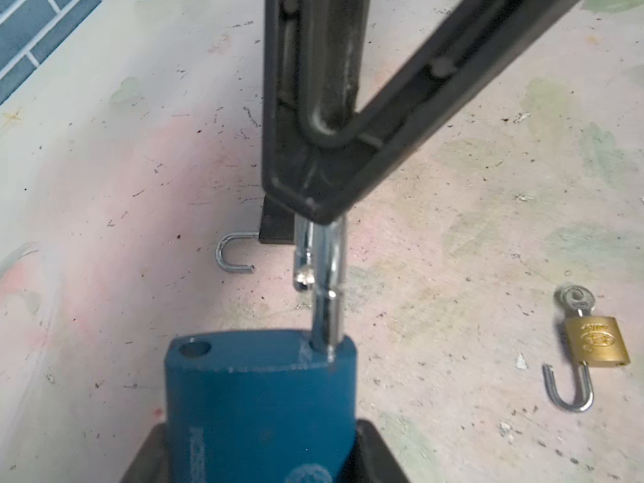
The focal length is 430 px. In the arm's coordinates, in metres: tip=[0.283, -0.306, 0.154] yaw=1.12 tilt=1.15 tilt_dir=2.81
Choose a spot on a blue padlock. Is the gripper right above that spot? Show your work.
Blue padlock: pixel (260, 411)
Going straight down, the gripper lands at: (255, 442)
Gap right in the image ≈ 0.009 m
Gap up in the image ≈ 0.000 m
Image right, in the arm's axes = (cos(yaw), sin(yaw)) = (cos(1.12), sin(1.12)) = (0.436, 0.900)
Image up, in the arm's axes = (-sin(yaw), cos(yaw)) = (-0.900, 0.436)
Move = gap right * image right + gap up * image up = 0.009 * (0.436, 0.900) + 0.000 * (-0.900, 0.436) = (0.004, 0.008) m
New position = tip + move = (0.283, -0.306) + (0.004, 0.008) = (0.287, -0.298) m
Distance to move = sqrt(0.004^2 + 0.008^2) = 0.009 m
Lined up (within 0.02 m)? 0.009 < 0.02, so yes
